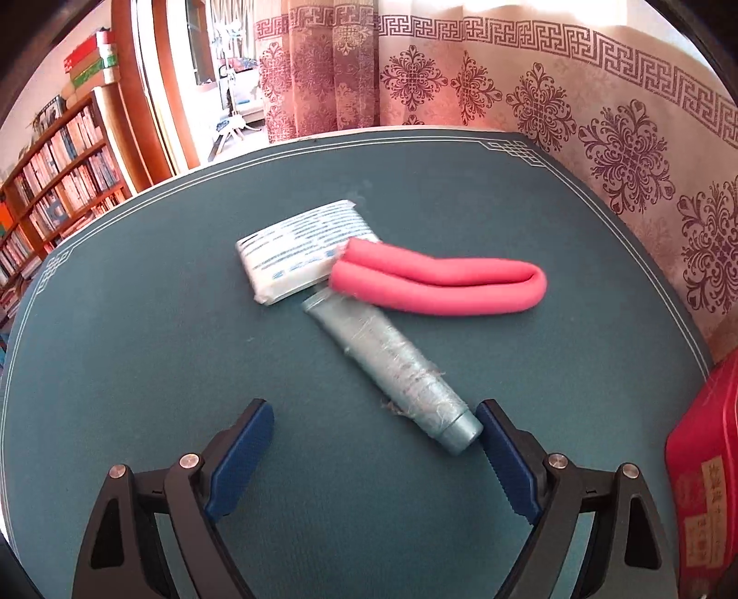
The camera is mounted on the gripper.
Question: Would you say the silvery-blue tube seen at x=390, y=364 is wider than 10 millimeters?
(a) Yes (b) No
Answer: (a) Yes

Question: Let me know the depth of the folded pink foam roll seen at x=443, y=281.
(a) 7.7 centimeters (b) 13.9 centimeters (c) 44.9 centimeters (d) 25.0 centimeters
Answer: (b) 13.9 centimeters

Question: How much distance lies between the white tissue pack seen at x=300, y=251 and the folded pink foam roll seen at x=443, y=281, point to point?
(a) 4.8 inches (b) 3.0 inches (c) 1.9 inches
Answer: (b) 3.0 inches

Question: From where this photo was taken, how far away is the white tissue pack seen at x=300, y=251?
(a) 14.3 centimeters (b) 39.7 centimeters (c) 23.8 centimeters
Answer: (a) 14.3 centimeters

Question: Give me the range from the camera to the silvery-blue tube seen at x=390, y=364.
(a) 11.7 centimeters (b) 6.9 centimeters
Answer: (a) 11.7 centimeters

